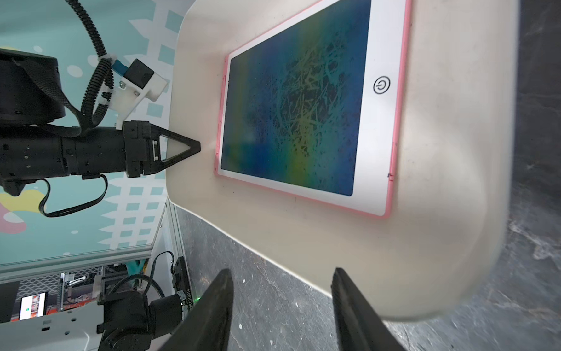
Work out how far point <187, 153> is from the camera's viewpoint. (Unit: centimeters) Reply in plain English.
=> Maybe 31.5 cm.
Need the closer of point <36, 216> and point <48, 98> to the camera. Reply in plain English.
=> The closer one is point <48, 98>.
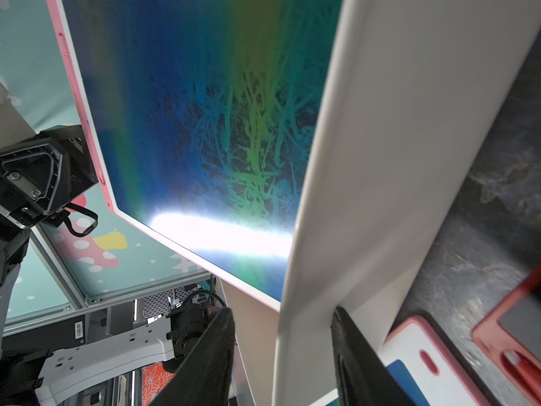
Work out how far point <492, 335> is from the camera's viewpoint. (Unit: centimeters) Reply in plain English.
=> Maybe 8.6 cm.
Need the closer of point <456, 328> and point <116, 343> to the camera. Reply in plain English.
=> The closer one is point <456, 328>.
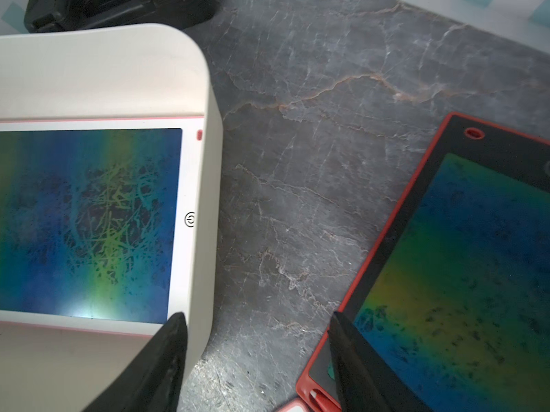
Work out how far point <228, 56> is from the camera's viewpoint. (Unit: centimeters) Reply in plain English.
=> Maybe 24.2 cm.
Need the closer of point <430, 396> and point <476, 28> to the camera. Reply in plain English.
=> The closer one is point <430, 396>.
